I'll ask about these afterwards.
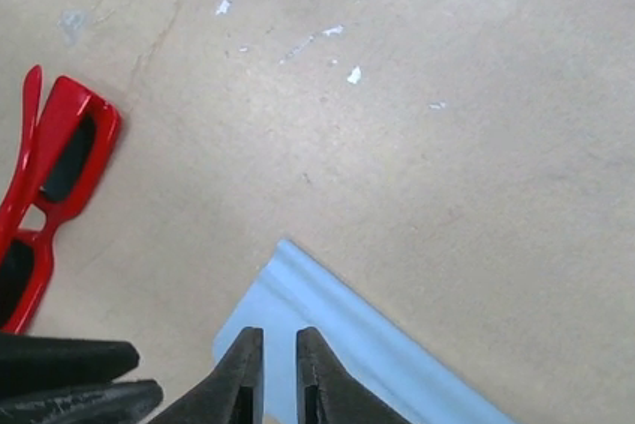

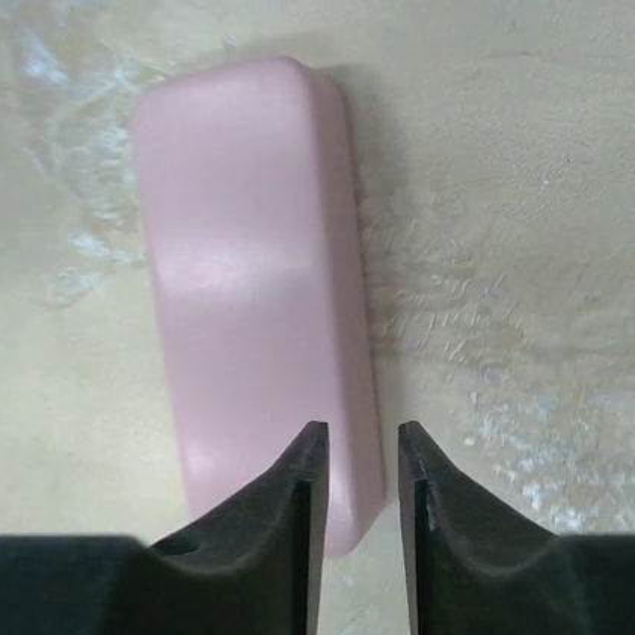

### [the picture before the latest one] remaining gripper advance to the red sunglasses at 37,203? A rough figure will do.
5 inches forward.

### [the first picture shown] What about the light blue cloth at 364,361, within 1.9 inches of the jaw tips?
No.

